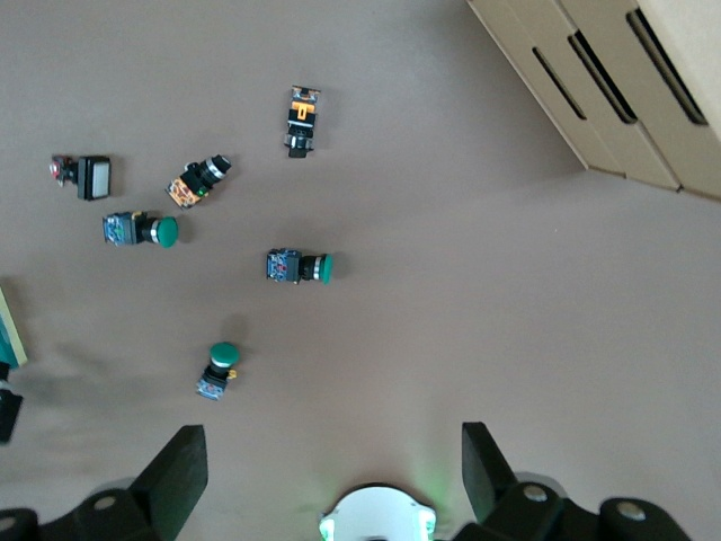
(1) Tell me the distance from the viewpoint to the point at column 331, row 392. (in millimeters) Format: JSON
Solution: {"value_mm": 638}
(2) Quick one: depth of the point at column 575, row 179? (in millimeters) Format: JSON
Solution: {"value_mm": 531}
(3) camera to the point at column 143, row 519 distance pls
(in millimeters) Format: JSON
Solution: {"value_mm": 97}
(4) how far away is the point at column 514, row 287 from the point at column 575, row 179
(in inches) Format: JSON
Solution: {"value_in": 6.1}
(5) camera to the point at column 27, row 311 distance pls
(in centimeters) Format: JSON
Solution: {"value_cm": 58.9}
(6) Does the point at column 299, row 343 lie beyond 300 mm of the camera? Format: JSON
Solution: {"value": true}
